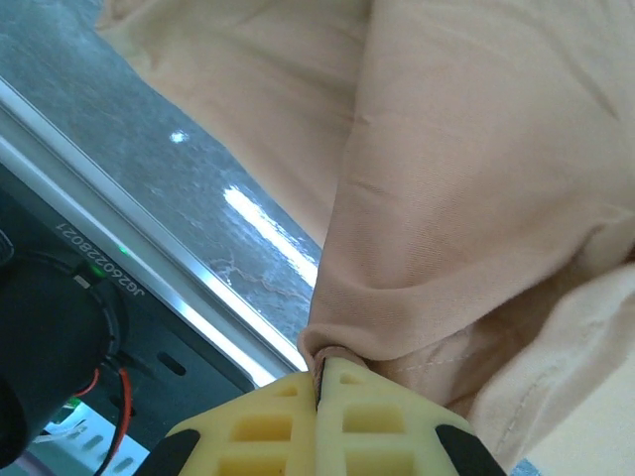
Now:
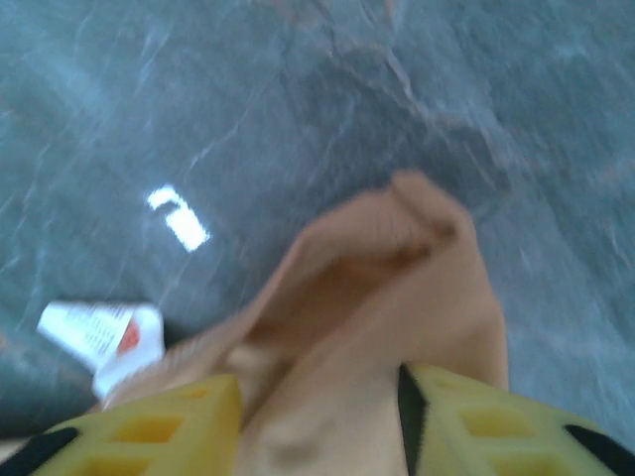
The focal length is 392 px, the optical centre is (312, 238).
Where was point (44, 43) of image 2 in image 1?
out of view
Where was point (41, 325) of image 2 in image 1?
out of view
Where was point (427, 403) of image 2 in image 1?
on the gripper
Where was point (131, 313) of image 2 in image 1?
out of view
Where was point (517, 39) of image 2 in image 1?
out of view
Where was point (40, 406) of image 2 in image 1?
out of view
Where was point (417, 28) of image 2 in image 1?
out of view
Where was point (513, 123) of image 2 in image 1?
out of view
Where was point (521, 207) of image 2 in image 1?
out of view
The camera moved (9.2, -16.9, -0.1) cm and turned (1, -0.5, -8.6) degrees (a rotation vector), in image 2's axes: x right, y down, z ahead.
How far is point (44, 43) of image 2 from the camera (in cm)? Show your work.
Same point in image 1: out of view, so can't triangulate
Estimated depth ≈ 9.3 cm
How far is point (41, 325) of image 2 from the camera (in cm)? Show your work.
Same point in image 1: out of view, so can't triangulate
Estimated depth ≈ 12.1 cm
